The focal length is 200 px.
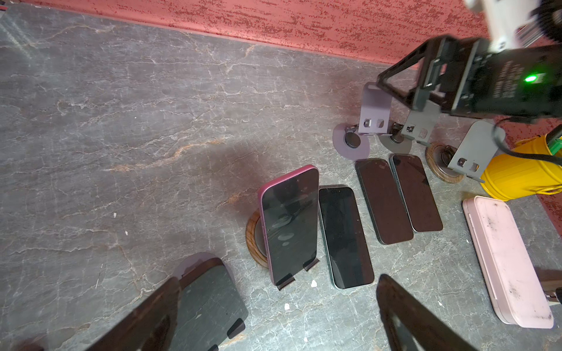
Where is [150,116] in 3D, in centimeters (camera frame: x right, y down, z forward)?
(-21.5, -9.1, 33.1)

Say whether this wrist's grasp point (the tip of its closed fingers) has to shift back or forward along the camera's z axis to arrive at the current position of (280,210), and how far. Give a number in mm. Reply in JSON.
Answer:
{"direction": "forward", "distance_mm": 106}

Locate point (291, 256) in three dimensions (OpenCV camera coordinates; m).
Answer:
(0.016, 0.095, 0.244)

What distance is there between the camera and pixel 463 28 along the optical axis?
1.651 ft

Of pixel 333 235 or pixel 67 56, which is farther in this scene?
pixel 67 56

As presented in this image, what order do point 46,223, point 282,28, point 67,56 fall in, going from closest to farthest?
point 46,223
point 67,56
point 282,28

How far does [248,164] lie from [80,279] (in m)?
0.249

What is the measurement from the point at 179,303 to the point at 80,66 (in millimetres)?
420

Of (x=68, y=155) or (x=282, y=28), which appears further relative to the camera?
(x=282, y=28)

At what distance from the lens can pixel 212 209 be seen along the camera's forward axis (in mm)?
297

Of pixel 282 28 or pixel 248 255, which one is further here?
pixel 282 28

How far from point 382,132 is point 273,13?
33.6 centimetres

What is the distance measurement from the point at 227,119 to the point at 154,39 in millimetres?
223

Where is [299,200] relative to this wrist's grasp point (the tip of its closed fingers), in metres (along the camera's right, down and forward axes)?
(0.023, -0.025, 0.116)

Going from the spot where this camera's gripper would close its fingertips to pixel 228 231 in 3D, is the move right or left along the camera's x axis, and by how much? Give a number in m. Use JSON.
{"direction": "left", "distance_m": 0.073}

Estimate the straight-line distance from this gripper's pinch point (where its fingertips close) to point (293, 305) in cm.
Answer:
21.6

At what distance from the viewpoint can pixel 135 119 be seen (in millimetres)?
323

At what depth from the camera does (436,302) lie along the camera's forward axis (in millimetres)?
320

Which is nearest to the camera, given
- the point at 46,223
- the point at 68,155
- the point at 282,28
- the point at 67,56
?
the point at 46,223

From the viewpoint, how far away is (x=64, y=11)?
37.1cm

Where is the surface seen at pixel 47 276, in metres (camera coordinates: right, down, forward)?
(-0.267, 0.110, 0.228)

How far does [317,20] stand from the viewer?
454 millimetres

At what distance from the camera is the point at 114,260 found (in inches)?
9.76

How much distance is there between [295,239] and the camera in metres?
0.234

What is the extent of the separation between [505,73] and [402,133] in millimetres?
205

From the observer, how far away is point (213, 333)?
206 mm

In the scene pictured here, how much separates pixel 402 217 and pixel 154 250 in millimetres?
400
